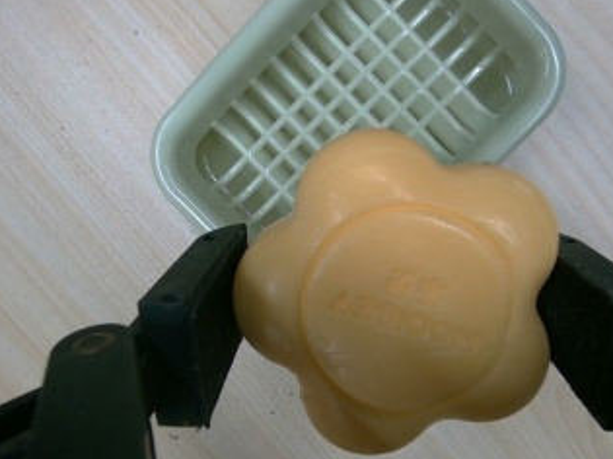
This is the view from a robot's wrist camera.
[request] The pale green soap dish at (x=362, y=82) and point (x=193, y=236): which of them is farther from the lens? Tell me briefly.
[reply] Point (x=193, y=236), it's more distant.
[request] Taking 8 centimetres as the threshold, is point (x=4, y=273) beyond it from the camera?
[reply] yes
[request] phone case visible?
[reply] no
